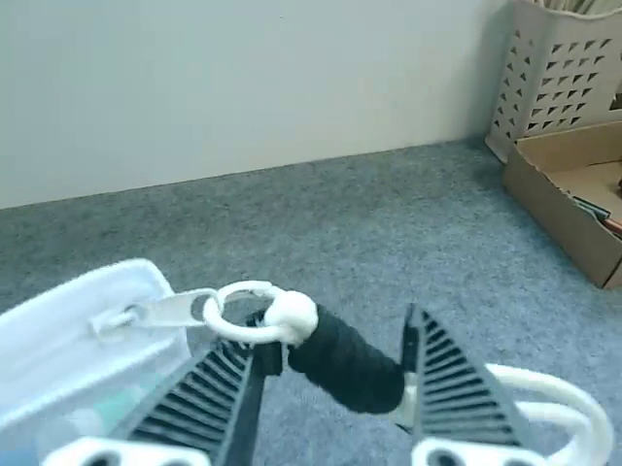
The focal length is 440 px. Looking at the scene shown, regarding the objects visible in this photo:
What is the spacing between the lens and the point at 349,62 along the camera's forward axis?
18.44 inches

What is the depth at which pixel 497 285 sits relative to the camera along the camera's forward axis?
37.4cm

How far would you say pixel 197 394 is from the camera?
96 millimetres

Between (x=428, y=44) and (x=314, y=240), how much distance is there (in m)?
0.250

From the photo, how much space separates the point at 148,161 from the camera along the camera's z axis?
19.31 inches

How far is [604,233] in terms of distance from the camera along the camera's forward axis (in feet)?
1.209

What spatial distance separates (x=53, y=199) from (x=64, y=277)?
0.447ft

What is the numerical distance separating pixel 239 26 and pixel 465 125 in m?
0.299

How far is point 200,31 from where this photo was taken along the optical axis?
16.43 inches

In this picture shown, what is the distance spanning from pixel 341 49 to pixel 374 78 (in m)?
0.052

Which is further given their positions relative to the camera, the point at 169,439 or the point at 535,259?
the point at 535,259

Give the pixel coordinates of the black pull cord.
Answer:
(345,364)

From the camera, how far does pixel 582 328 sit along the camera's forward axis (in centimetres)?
34.3

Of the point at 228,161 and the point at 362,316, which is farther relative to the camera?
the point at 228,161

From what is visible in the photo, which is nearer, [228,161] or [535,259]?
[535,259]

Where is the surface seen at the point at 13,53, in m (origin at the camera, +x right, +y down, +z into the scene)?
(-0.277, -0.161, 0.388)

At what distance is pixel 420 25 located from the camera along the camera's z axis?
0.459 m

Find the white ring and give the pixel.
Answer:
[239, 309]

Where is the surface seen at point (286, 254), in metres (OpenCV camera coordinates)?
(-0.035, 0.020, 0.406)
